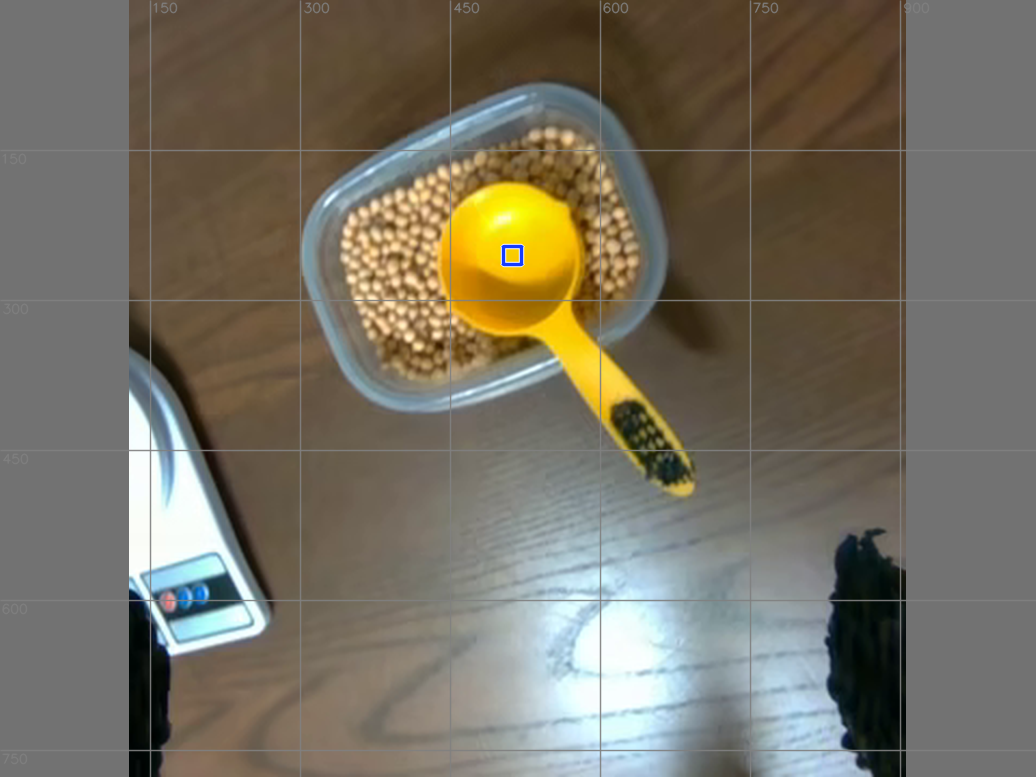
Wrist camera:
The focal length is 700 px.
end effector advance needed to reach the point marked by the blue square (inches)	9.4
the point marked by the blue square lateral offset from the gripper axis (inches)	0.7 to the right
